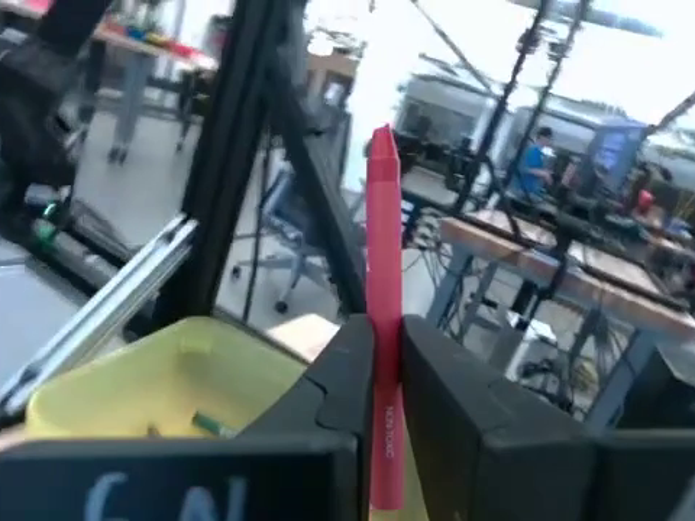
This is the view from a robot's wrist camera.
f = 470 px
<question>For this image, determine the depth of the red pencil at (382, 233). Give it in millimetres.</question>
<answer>109</answer>
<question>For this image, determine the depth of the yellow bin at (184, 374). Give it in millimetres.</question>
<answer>308</answer>
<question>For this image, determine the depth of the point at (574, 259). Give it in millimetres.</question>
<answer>1449</answer>
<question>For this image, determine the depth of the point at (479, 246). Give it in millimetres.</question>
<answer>1397</answer>
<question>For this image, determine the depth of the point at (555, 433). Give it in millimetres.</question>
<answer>57</answer>
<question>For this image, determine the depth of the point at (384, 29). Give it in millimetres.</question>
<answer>4209</answer>
